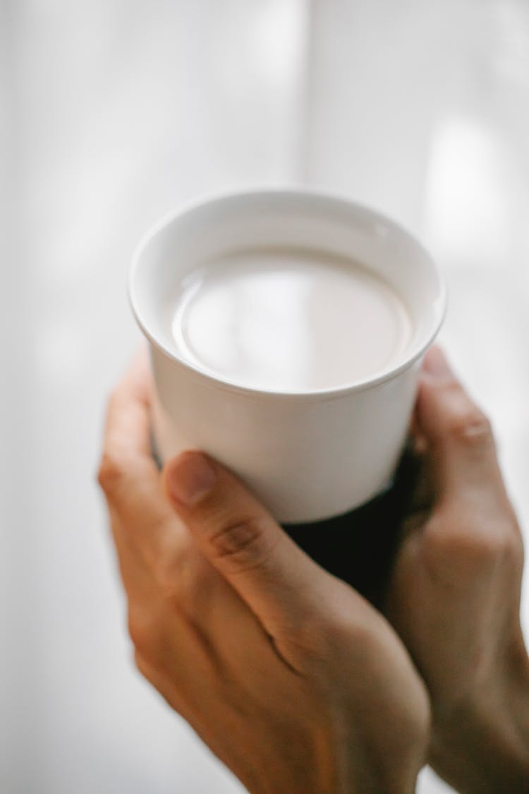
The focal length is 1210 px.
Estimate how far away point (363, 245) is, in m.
0.351
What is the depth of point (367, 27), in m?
0.448
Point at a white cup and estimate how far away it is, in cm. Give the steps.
Pixel: (272, 423)
Edges: (241, 195), (331, 516)
Apparent span = √((331 - 241)² + (516 - 195)²) = 333 px
Real span ≈ 8.9 cm
Depth = focal length × real span / apparent span = 1210 × 8.9 / 333 = 32.3 cm
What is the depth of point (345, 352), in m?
0.332
